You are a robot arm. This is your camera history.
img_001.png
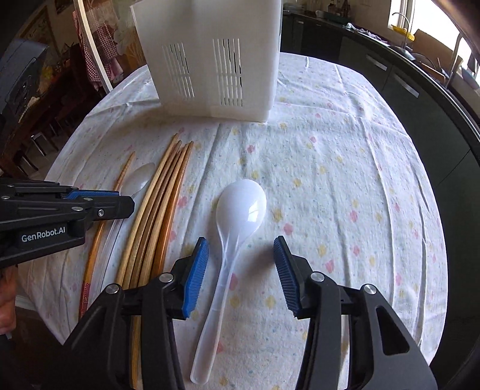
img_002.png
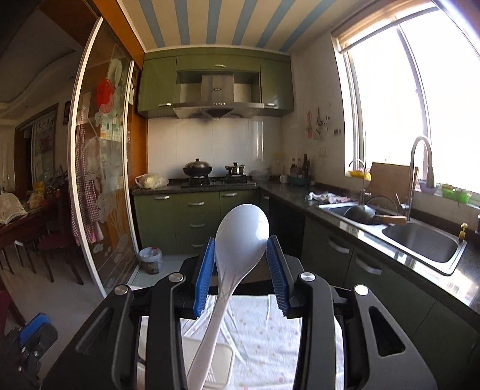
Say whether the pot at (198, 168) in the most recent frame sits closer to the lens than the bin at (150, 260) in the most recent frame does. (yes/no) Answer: No.
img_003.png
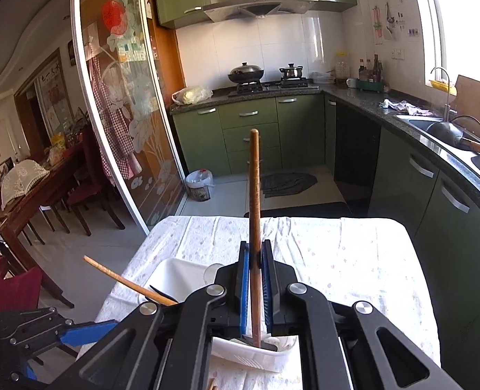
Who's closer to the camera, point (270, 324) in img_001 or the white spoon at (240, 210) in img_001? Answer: Point (270, 324) in img_001.
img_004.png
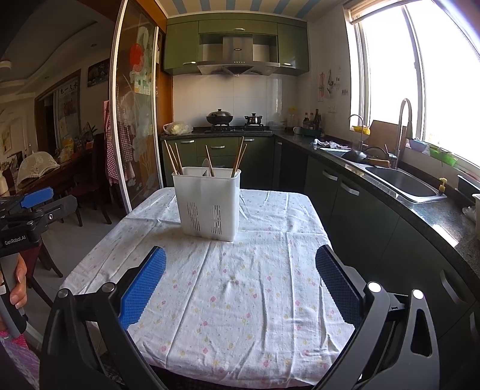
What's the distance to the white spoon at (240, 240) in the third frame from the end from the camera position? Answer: 12.7cm.
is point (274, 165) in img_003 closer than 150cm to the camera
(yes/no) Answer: No.
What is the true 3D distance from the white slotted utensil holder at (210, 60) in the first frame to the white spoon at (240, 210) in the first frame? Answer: 13.8cm.
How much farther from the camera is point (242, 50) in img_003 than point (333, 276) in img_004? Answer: 170.5cm.
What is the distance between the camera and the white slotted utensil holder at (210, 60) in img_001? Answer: 13.4cm.
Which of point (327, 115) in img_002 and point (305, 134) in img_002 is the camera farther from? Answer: Point (305, 134) in img_002.
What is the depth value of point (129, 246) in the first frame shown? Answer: 12.8cm.
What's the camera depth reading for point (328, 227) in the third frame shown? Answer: 40.7cm.
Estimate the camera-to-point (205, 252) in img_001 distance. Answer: 11.6cm.
